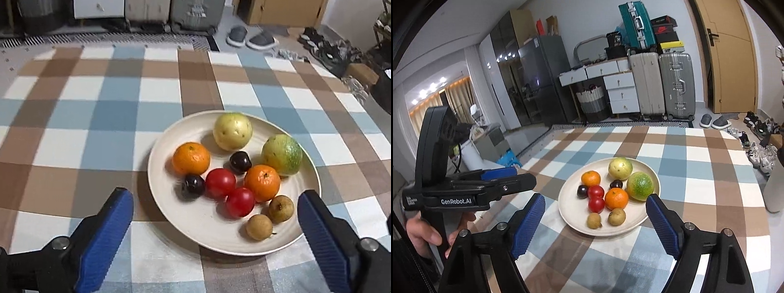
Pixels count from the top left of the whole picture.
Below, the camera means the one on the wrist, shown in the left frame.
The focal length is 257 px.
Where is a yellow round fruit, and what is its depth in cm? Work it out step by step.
Location: (232, 131)
Edges: (213, 137), (251, 124)
Apparent span = √((251 - 213)² + (137 - 124)²) = 40 px
True span ≈ 4.9 cm
Distance = focal length · true span / apparent span = 257 · 4.9 / 40 = 31.5 cm
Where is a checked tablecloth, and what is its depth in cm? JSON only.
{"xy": [89, 120], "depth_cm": 32.7}
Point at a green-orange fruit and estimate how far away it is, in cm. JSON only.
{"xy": [282, 154], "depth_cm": 28.4}
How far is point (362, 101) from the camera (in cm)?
113.7
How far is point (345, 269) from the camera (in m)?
0.065
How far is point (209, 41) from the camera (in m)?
1.637
